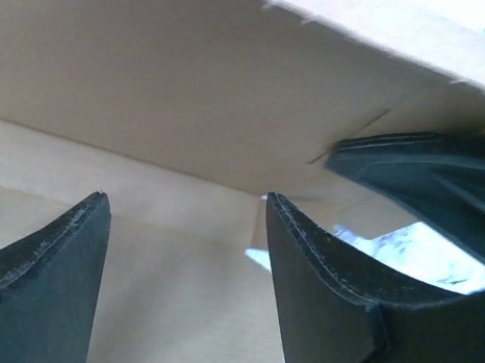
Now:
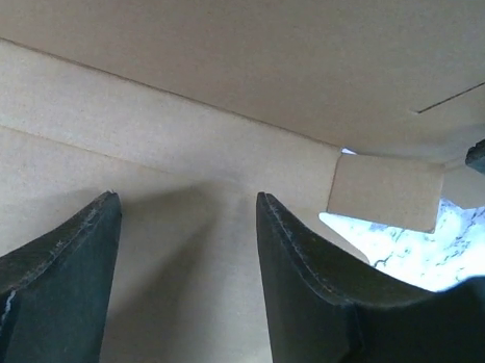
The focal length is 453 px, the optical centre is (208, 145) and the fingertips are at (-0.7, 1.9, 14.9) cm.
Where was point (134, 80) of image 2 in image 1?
[91, 144]
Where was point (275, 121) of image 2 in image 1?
[205, 174]
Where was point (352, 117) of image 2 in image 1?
[262, 168]
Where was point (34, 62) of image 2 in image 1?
[11, 132]
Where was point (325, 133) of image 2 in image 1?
[244, 183]
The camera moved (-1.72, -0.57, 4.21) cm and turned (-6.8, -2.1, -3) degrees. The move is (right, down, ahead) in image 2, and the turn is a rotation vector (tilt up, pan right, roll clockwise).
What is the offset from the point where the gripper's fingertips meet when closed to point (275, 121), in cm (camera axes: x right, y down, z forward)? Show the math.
In image 1: (205, 174)
Lens distortion: small
With the camera's turn undone = (205, 174) rotated by (6.8, 2.1, 3) degrees = (222, 120)
Parallax in x = 222 - 275 = -53 px
Pixels from centre = 222 - 208 = 14 px
Depth = (focal length * move right - pixels from centre * move ahead) / parallax = (453 * (-1.72) - 14 * 4.21) / (-53) = (-779.16 - 58.94) / (-53) = -838.1 / (-53) = 15.8 cm
Right of the camera = (x - centre x) * depth / focal length = (275 - 208) * 15.8 / 453 = 2.3 cm
Down from the camera = (y - centre y) * depth / focal length = (121 - 145) * 15.8 / 453 = -0.8 cm
From the fingertips = (right, down, depth) - fingertips = (2.3, -0.8, 15.8) - (-0.7, 1.9, 14.9) = (3.0, -2.7, 0.9) cm
Would closing now pinch that exact spot? no
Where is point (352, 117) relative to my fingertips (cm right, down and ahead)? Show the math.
In image 1: (262, 168)
Lens distortion: small
With the camera's turn undone = (262, 168) rotated by (6.8, 2.1, 3) degrees = (279, 117)
Parallax in x = 279 - 352 = -73 px
Pixels from centre = 279 - 208 = 71 px
Depth = (focal length * move right - pixels from centre * move ahead) / parallax = (453 * (-1.72) - 71 * 4.21) / (-73) = (-779.16 - 298.91) / (-73) = -1078.07 / (-73) = 14.8 cm
Right of the camera = (x - centre x) * depth / focal length = (352 - 208) * 14.8 / 453 = 4.7 cm
Down from the camera = (y - centre y) * depth / focal length = (117 - 145) * 14.8 / 453 = -0.9 cm
From the fingertips = (right, down, depth) - fingertips = (4.7, -0.9, 14.8) - (-0.7, 1.9, 14.9) = (5.4, -2.8, -0.1) cm
Would closing now pinch that exact spot? no
